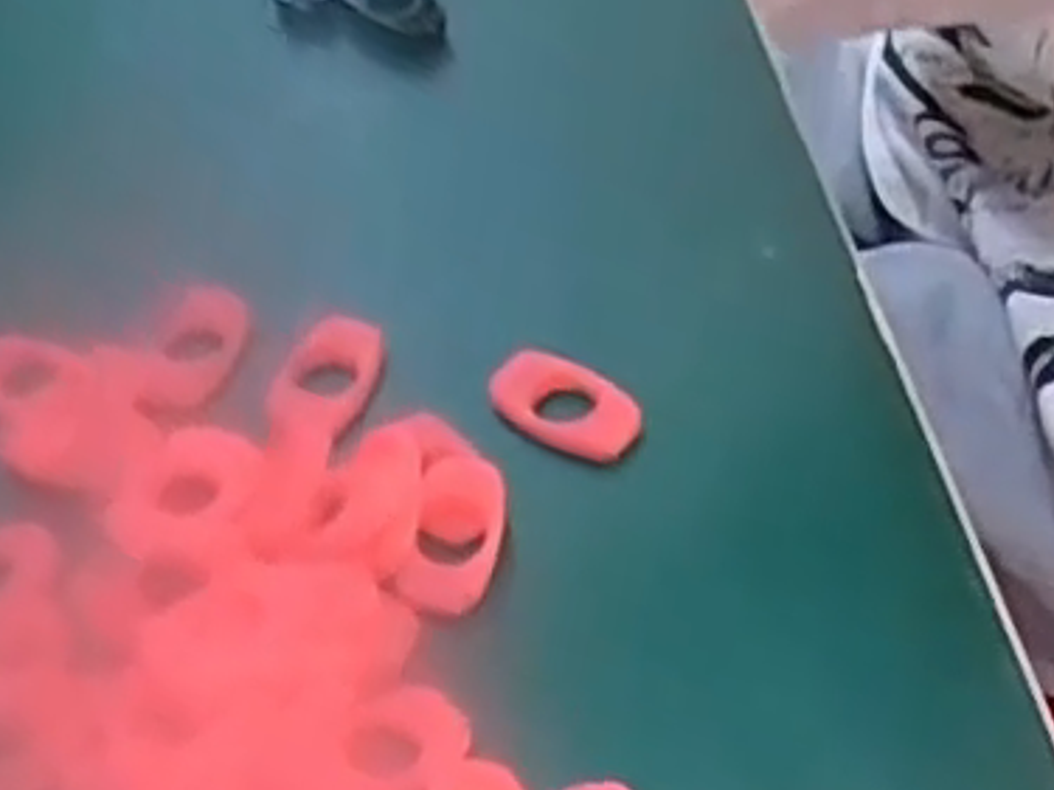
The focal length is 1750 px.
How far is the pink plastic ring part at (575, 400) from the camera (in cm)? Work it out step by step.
Opposite edges: (495, 370), (637, 442)
True span: about 3.4 cm
Span in pixels = sqrt((637 - 495)^2 + (442 - 370)^2) = 159 px
Depth = focal length * true span / span in pixels = 1750 * 3.4 / 159 = 37.4 cm
